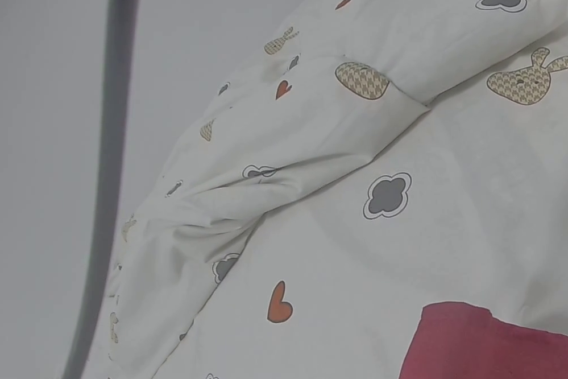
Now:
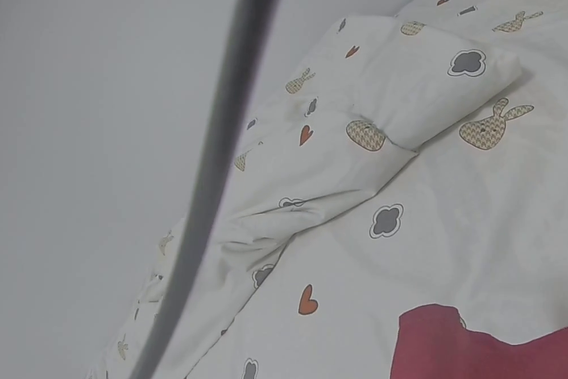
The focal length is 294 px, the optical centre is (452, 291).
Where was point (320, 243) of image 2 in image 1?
[296, 225]
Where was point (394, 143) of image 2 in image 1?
[401, 89]
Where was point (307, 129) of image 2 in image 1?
[285, 84]
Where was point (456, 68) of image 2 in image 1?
[487, 1]
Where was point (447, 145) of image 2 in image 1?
[470, 99]
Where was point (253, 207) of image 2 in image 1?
[211, 180]
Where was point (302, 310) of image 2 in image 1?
[273, 315]
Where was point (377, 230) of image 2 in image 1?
[375, 208]
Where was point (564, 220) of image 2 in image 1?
out of view
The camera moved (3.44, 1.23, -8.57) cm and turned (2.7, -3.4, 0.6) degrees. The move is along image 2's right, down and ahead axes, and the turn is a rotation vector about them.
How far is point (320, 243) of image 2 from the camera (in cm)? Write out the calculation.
Match in image 1: (296, 225)
Lens distortion: too large to triangulate
Depth by eye ≈ 36.9 cm
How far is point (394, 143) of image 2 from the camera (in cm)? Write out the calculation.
Match in image 1: (401, 89)
Lens distortion: too large to triangulate
Depth by eye ≈ 30.8 cm
